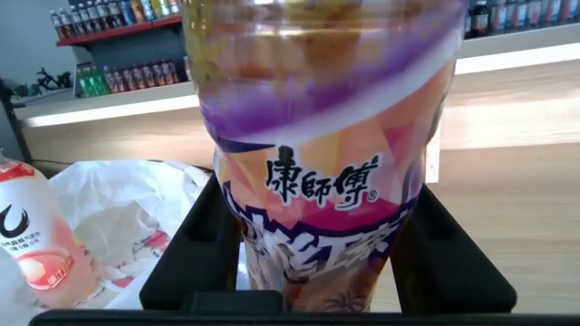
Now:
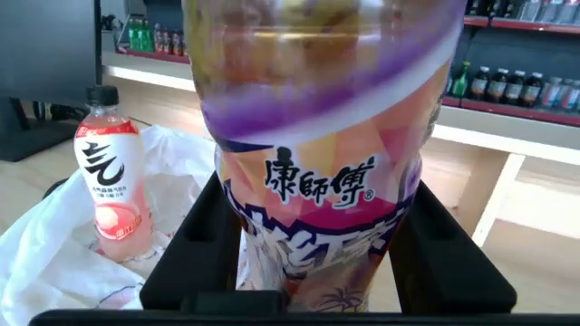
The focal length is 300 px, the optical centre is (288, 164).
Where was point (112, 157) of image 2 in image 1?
[7, 205]
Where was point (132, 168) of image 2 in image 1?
[42, 211]
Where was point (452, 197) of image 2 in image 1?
hidden
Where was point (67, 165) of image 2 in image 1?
hidden
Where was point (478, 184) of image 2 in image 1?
hidden
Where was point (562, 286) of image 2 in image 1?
[522, 197]
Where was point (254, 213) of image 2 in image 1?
on the gripper
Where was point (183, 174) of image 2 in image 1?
[128, 202]
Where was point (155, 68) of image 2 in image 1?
[77, 106]
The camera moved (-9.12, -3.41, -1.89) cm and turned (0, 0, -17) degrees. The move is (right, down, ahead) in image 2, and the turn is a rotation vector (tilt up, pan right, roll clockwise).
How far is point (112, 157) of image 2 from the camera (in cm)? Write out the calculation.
Same point in image 1: (7, 205)
Lens distortion: small
Without the rotation = (7, 205) rotated by (0, 0, 17) degrees = (7, 121)
Shift in x = 7 - 112 = -105 px
Pixels from centre = 7 - 288 = -281 px
Depth = (focal length · move right - pixels from centre · move ahead) / shift = (300 · (-9.12) - (-281) · (-1.89)) / (-105) = (-2736 - 531.09) / (-105) = -3267.09 / (-105) = 31.1 cm
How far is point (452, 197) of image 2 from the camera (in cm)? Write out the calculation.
Same point in image 1: hidden, so can't triangulate
Depth ≈ 55.0 cm
